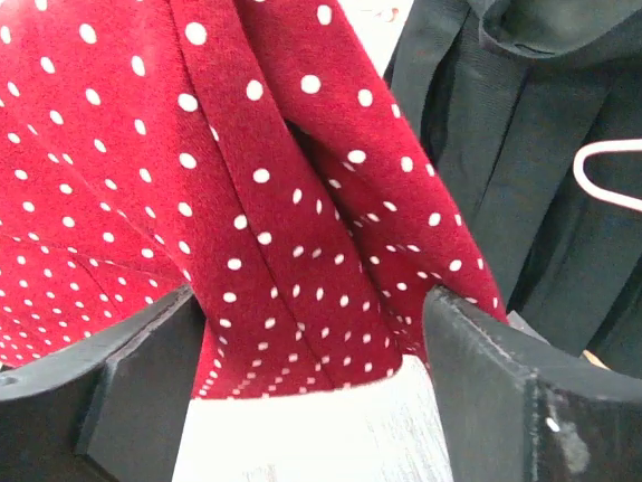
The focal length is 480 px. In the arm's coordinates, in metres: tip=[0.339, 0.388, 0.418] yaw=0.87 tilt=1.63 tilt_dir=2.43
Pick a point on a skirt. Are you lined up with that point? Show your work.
Skirt: pixel (278, 207)
Where the gripper would land if lowered vertically: (311, 292)
Offset right in the picture: about 0.002 m
Offset up in the picture: about -0.010 m, ignoring height (the point only appears above the landing spot because of the viewpoint)
Picture right, in the arm's axes = (cos(yaw), sin(yaw)) = (cos(0.87), sin(0.87)) = (0.645, 0.764)
Picture up, in the arm's axes = (-sin(yaw), cos(yaw)) = (-0.764, 0.645)
Move = offset right * picture right + offset up * picture up = 0.002 * (0.645, 0.764) + (-0.010) * (-0.764, 0.645) = (0.009, -0.005) m
New position = tip + move = (0.339, 0.388) + (0.009, -0.005) = (0.348, 0.383) m
Length of the move = sqrt(0.009^2 + (-0.005)^2) = 0.010 m
Lined up (within 0.02 m)? 0.010 < 0.02, so yes
